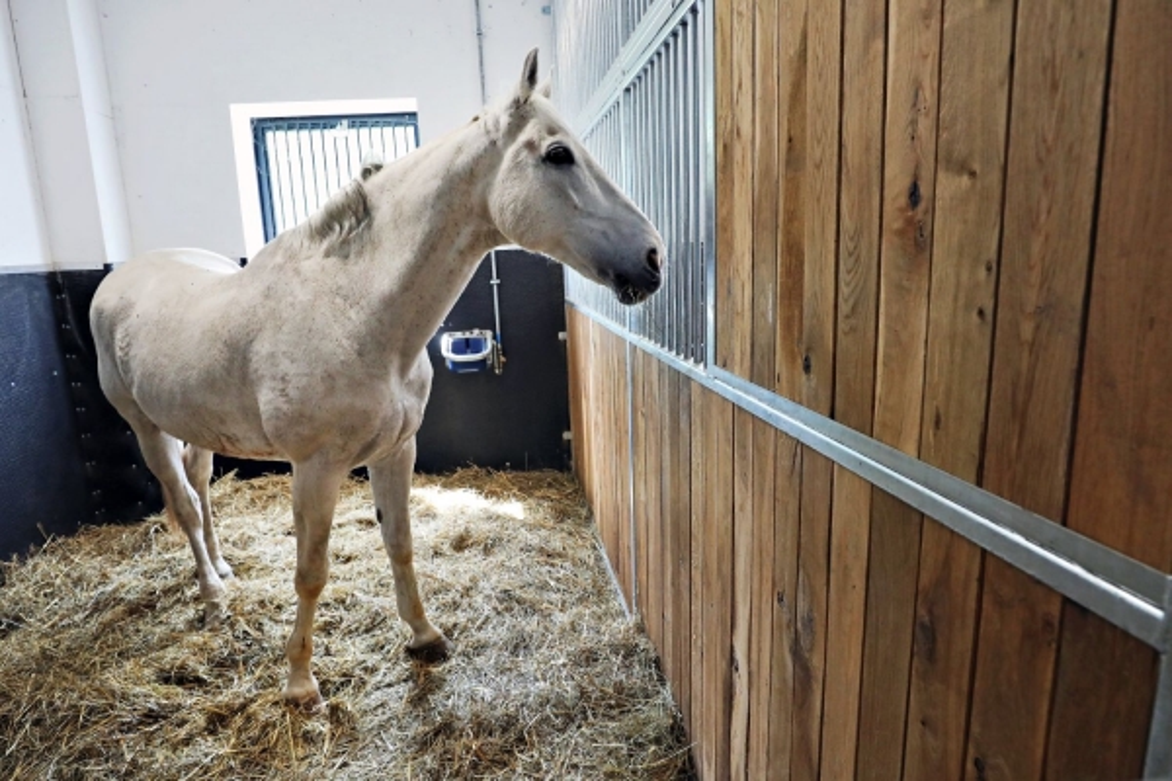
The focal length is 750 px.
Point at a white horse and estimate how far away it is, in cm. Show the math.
Pixel: (348, 332)
Edge pixels: (167, 491), (577, 139)
Size in pixels = √((577 - 167)² + (491 - 139)²) = 540 px
Real size ≈ 193.9 cm
Distance = focal length · real size / size in pixels = 750 · 193.9 / 540 = 269.3 cm
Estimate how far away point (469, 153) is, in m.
2.48
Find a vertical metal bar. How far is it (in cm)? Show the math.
Pixel: (688, 178)
Edge pixels: (688, 14), (688, 358)
Size in pixels = 358 - 14 = 344 px
Real size ≈ 100.5 cm
Distance = focal length · real size / size in pixels = 750 · 100.5 / 344 = 219.1 cm
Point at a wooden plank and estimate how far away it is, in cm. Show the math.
Pixel: (696, 567)
Edge pixels: (696, 383), (700, 766)
Size in pixels = √((700 - 696)² + (766 - 383)²) = 383 px
Real size ≈ 118.2 cm
Distance = focal length · real size / size in pixels = 750 · 118.2 / 383 = 231.5 cm
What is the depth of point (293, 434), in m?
2.68
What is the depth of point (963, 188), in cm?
117.7
